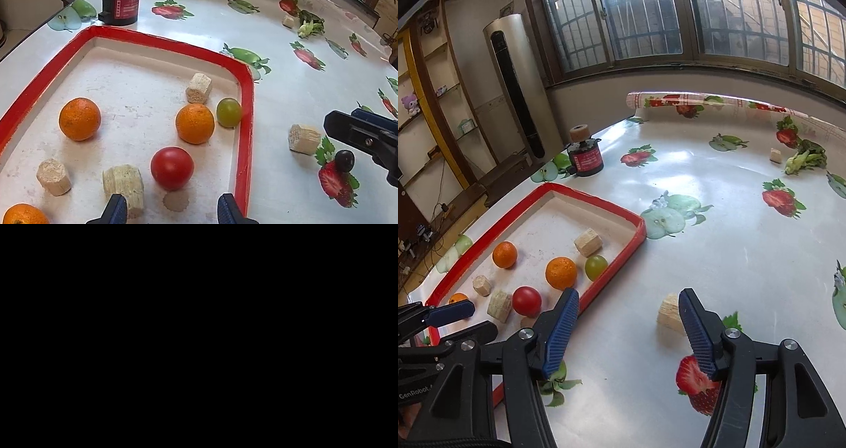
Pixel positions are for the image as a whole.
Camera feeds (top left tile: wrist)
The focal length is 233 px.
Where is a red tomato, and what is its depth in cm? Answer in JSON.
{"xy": [172, 166], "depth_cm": 16.4}
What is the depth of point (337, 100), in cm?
30.2
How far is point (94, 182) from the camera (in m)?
0.173
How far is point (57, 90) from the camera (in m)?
0.223
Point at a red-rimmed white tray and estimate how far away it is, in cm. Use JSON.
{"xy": [246, 134], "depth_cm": 19.9}
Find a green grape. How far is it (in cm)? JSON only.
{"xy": [228, 112], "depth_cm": 21.2}
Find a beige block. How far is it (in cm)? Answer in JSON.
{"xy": [304, 138], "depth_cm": 21.0}
